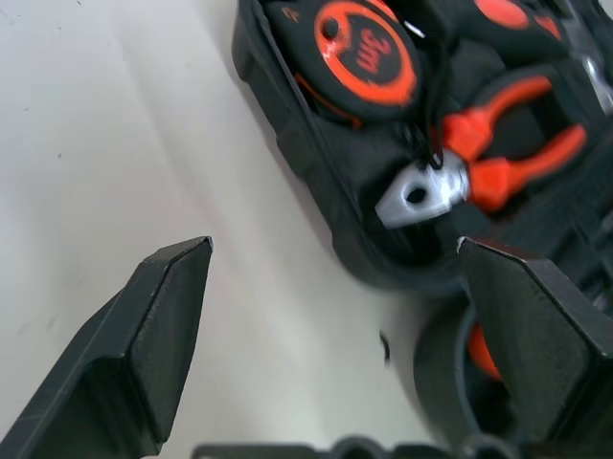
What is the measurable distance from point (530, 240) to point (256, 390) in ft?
0.410

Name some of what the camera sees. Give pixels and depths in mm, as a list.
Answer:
- tape measure (369, 53): 151 mm

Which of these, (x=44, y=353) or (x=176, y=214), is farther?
(x=176, y=214)

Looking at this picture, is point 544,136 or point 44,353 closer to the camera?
point 44,353

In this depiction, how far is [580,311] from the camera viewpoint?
6.4 cm

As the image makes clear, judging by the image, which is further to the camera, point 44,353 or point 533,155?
point 533,155

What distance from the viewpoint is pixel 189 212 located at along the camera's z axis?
0.451ft

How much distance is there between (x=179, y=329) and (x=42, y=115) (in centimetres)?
10.1

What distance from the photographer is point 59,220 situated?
4.75 inches

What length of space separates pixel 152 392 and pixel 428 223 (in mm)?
117

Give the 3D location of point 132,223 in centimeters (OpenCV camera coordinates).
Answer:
(-5.9, -0.3, 12.9)

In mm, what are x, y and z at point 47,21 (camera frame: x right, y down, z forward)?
(-94, -77, 137)

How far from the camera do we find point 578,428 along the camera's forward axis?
6.3 centimetres

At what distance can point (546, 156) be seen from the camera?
17.5 cm

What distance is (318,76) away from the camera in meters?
0.140

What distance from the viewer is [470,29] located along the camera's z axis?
182mm

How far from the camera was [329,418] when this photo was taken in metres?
0.138

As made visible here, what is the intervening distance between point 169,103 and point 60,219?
0.058m
